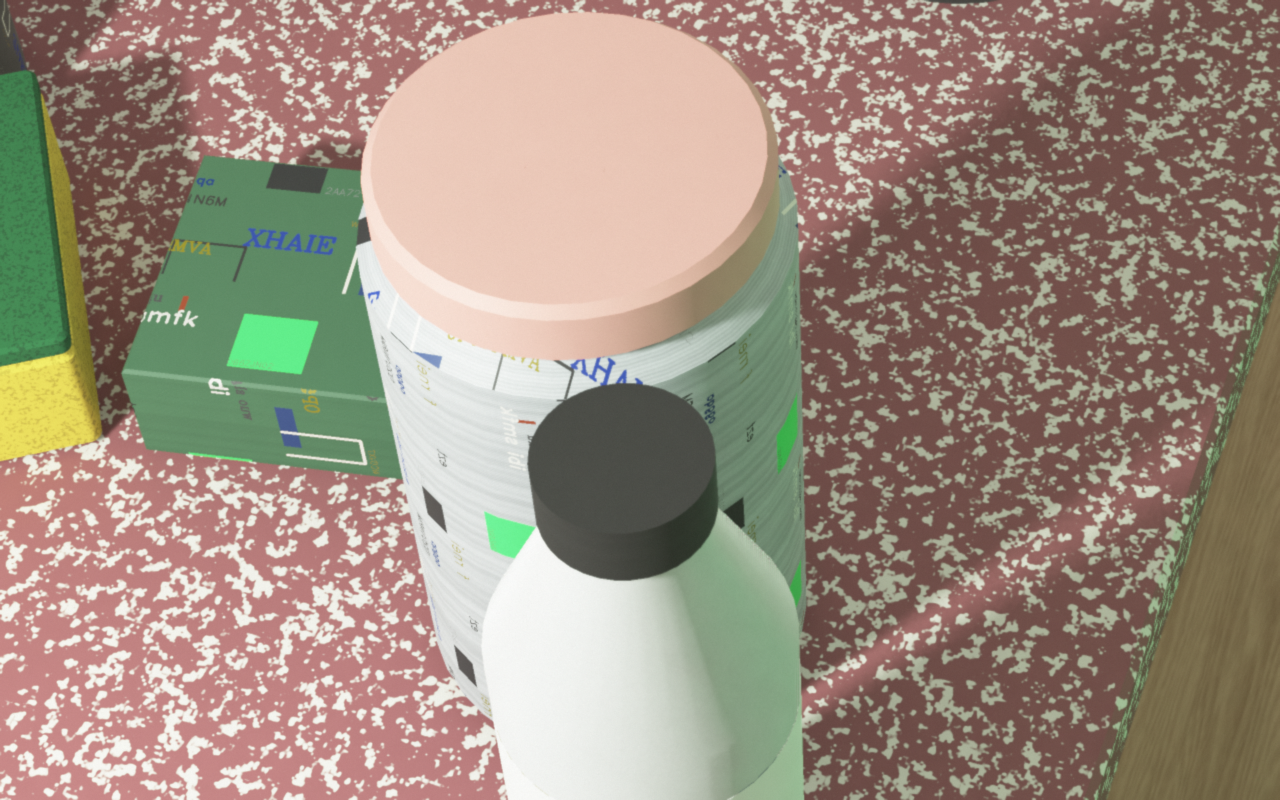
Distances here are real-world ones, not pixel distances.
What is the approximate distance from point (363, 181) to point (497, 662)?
95mm

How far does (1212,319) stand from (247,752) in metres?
0.250

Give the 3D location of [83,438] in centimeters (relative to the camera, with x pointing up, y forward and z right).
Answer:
(-0.9, 66.5, -13.2)

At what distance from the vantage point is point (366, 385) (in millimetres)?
636

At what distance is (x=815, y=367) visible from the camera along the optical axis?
67.0 cm

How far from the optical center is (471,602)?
22.49 inches

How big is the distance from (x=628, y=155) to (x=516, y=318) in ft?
0.134

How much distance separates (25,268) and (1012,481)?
9.19 inches

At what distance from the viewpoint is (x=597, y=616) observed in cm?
45.6

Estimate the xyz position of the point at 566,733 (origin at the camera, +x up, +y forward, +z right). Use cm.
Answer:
(-5.6, 46.9, -1.2)

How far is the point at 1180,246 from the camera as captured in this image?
68.7cm

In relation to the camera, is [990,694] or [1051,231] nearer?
[990,694]

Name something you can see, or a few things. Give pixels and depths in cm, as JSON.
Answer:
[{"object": "jar", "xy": [576, 276], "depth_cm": 49.4}]

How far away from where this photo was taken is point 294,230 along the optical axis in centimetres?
66.6

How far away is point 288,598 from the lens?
0.638 m

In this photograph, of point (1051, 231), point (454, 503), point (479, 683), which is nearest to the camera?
point (454, 503)

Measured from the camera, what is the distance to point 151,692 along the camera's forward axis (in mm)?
625

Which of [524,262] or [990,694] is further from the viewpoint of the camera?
[990,694]
